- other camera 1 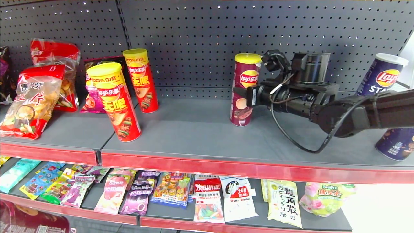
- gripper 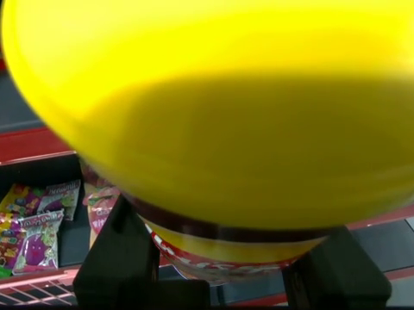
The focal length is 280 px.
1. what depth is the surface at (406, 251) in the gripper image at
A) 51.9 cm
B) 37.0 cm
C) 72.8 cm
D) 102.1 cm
D)
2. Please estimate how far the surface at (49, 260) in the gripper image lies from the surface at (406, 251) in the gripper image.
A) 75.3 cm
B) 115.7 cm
B)
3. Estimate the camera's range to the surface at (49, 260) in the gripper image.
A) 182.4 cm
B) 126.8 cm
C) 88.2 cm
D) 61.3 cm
D)
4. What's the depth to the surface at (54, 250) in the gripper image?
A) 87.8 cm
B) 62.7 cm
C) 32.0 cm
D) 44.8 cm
B)
